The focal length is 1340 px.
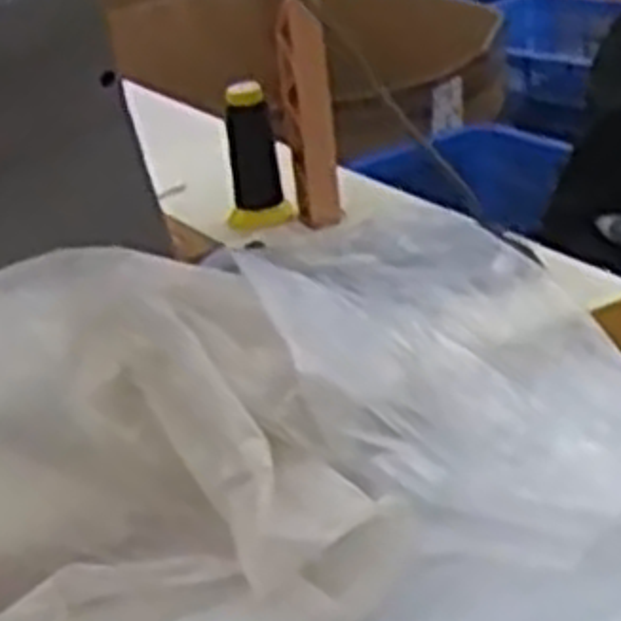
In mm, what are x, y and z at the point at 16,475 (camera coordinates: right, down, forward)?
(-162, 91, 734)

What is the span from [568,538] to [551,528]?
1.1 centimetres

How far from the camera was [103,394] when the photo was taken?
739mm

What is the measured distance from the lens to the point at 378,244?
98.2cm

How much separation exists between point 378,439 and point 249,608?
117 mm

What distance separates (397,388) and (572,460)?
4.24 inches

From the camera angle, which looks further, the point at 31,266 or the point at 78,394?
the point at 31,266

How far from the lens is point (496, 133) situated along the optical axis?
6.467 ft

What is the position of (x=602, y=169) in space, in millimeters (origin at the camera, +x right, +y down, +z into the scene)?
(301, -144, 1382)

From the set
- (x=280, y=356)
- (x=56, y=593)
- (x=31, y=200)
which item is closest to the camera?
(x=56, y=593)

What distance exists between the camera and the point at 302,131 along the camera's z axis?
3.627 ft

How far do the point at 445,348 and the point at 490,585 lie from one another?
0.549ft

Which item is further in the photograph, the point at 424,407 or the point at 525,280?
the point at 525,280

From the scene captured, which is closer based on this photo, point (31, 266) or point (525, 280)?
point (31, 266)

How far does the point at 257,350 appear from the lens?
0.768m

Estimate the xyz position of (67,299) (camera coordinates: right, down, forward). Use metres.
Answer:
(-0.146, -0.007, 0.798)

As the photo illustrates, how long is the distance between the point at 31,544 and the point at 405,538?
8.11 inches

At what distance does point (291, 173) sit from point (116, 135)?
0.294m

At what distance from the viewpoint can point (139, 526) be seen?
29.64 inches

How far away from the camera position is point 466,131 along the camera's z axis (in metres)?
1.982

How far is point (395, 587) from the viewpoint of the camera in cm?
69.3

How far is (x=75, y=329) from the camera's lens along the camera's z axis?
779mm

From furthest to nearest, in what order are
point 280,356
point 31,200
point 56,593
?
point 31,200, point 280,356, point 56,593
